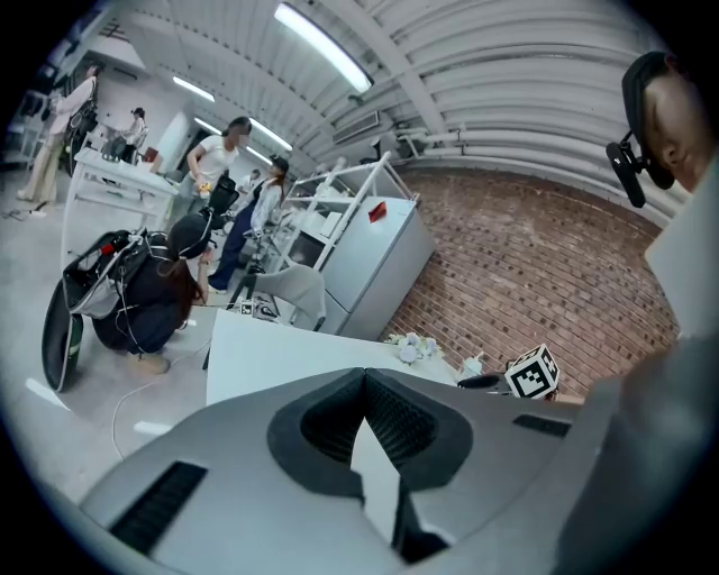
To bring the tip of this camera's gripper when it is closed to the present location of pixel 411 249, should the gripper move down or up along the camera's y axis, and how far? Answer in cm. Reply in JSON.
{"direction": "up", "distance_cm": 30.7}

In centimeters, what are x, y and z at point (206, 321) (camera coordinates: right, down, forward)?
(-126.8, 30.5, 108.0)

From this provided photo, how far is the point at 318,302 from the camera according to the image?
105.5 centimetres

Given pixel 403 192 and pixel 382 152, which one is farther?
pixel 382 152

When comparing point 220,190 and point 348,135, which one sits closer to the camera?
point 220,190

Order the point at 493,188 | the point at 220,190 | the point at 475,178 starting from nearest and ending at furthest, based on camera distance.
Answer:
the point at 493,188 → the point at 475,178 → the point at 220,190

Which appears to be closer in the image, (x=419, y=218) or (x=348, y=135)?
(x=419, y=218)

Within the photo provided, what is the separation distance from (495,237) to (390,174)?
110.5 cm

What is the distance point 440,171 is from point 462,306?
1.606 metres

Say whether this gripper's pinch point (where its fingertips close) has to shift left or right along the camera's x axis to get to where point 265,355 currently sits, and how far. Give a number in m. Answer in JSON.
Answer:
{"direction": "left", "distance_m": 0.196}

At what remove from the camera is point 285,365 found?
30.0 cm

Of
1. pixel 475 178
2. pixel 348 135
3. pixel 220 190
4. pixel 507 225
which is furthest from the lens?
pixel 348 135

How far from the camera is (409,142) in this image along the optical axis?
1.598 m

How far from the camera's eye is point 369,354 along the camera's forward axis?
1.803 ft

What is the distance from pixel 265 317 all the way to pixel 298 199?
2437 millimetres

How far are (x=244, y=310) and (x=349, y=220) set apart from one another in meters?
1.075

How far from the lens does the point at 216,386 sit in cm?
17.2

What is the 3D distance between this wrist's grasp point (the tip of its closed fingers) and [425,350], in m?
0.604

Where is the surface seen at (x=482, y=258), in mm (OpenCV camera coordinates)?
(951, -202, 1180)

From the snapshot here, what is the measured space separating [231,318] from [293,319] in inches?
48.48

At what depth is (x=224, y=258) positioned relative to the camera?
1.482 meters

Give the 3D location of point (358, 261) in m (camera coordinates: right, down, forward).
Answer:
(-0.024, -0.161, 1.169)

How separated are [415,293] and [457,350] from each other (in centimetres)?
59.5

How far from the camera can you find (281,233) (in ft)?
8.239

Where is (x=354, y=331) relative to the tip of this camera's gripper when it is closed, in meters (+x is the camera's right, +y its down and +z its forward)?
(-0.067, 0.300, 1.124)

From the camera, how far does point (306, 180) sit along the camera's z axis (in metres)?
2.767

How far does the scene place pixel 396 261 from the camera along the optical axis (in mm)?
1157
